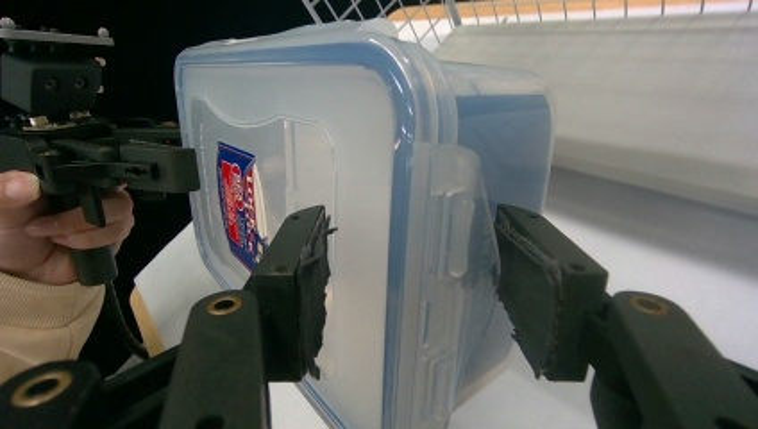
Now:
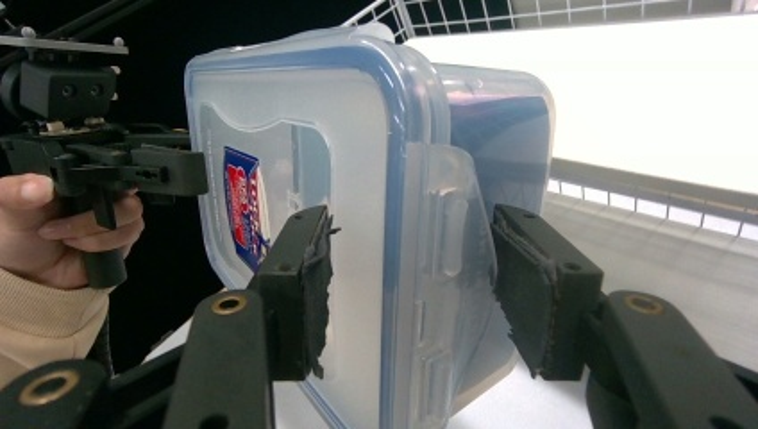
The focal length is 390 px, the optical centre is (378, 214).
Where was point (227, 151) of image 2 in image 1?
moved
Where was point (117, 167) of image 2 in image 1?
moved
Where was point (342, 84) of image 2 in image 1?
moved
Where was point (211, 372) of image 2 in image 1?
on the gripper
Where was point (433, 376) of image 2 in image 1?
moved
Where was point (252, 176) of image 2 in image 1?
moved
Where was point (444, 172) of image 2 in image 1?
moved
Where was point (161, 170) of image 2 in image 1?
moved
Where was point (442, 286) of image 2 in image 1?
moved
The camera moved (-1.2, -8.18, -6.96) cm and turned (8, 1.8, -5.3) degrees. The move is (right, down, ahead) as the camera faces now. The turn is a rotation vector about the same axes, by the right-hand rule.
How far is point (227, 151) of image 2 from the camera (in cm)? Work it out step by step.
Same point in image 1: it moved, so can't triangulate
Depth ~ 20.8 cm
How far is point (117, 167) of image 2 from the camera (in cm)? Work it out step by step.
Same point in image 1: it moved, so can't triangulate
Depth ~ 20.5 cm
